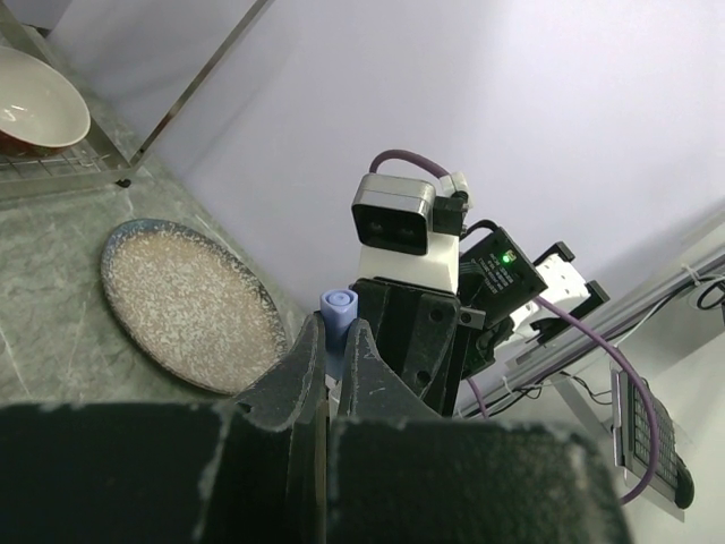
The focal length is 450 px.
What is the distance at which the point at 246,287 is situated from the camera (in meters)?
0.681

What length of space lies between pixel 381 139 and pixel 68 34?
1.856 ft

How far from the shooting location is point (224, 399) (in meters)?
0.511

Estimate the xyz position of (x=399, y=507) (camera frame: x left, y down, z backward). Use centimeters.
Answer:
(-0.3, 1.6, -2.9)

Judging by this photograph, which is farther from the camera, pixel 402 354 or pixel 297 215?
pixel 297 215

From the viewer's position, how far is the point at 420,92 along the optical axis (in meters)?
0.710

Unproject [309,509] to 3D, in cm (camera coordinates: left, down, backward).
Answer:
(0.8, 3.6, -6.8)

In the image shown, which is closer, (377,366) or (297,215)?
(377,366)

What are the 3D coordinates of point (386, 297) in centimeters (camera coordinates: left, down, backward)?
(-1.4, 1.2, -24.3)

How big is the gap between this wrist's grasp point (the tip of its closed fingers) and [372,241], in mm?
114

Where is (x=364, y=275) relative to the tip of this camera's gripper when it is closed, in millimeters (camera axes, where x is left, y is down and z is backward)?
(-8, -17, -114)

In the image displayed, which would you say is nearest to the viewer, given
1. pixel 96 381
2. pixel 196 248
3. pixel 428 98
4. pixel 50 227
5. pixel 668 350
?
pixel 96 381

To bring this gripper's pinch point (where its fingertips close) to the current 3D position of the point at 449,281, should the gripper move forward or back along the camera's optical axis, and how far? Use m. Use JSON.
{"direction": "forward", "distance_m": 0.102}

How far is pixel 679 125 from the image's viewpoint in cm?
67.9

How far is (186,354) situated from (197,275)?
0.143 metres

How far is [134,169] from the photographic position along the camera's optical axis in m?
0.611

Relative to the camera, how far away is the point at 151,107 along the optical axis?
771 mm

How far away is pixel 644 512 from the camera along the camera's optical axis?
984 millimetres

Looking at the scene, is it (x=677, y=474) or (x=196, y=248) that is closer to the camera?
(x=196, y=248)

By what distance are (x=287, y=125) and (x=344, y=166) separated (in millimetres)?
119

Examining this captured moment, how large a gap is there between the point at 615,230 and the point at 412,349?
66.0 centimetres

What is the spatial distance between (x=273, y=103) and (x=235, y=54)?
0.098m

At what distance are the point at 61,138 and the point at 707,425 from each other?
1217 millimetres

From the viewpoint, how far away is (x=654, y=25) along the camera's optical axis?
64.0cm

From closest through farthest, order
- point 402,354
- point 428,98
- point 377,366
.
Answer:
point 377,366
point 402,354
point 428,98

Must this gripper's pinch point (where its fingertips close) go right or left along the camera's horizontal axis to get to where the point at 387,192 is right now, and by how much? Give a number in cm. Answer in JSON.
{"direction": "right", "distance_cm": 2.0}

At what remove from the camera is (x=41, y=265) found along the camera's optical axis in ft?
1.432
